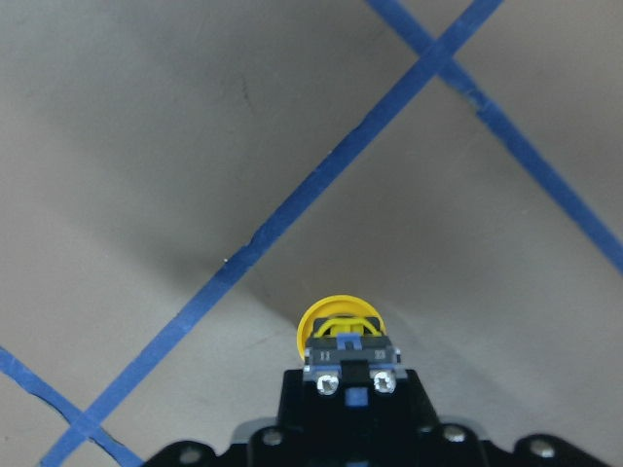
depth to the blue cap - Not visible.
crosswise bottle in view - No.
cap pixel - (338, 326)
